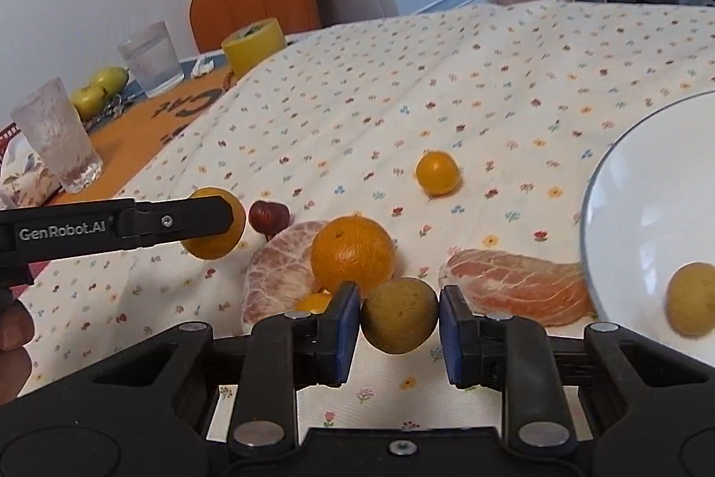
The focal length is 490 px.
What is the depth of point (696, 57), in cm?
32.5
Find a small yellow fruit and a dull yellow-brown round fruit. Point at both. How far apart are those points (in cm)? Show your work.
Small yellow fruit: at (437, 172), depth ~ 27.8 cm
Dull yellow-brown round fruit: at (697, 293), depth ~ 15.3 cm
Offset across the image ~ 10.1 cm
Depth offset = 27.8 - 15.3 = 12.5 cm
Total distance = sqrt(offset across the image**2 + depth offset**2) = sqrt(10.1**2 + 12.5**2) = 16.1 cm
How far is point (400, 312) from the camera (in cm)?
12.6
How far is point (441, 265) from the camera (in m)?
0.241
